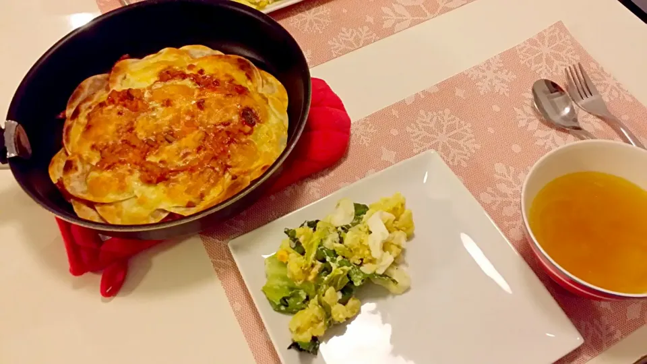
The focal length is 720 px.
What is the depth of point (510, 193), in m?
0.724
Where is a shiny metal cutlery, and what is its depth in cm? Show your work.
Location: (595, 102)
Edges: (565, 68), (641, 147)
Size in the image = √((641 − 565)² + (147 − 68)²) = 110 px
Real size ≈ 11.8 cm
Distance = focal length × real size ÷ size in the image = 720 × 11.8 ÷ 110 = 77.2 cm
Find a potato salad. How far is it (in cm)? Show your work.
Location: (337, 265)
Edges: (278, 311), (406, 206)
Size in the image = √((406 − 278)² + (311 − 206)²) = 166 px
Real size ≈ 14.7 cm
Distance = focal length × real size ÷ size in the image = 720 × 14.7 ÷ 166 = 63.8 cm
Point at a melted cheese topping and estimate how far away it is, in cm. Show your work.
Location: (168, 135)
Edges: (49, 173), (286, 96)
Size in the image = √((286 − 49)² + (173 − 96)²) = 249 px
Real size ≈ 24.1 cm
Distance = focal length × real size ÷ size in the image = 720 × 24.1 ÷ 249 = 69.7 cm
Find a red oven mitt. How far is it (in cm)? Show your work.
Location: (297, 167)
Edges: (71, 272), (350, 118)
Size in the image = √((350 − 71)² + (272 − 118)²) = 319 px
Real size ≈ 32.0 cm
Distance = focal length × real size ÷ size in the image = 720 × 32.0 ÷ 319 = 72.2 cm
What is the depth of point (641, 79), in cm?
79.3
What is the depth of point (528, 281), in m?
0.647
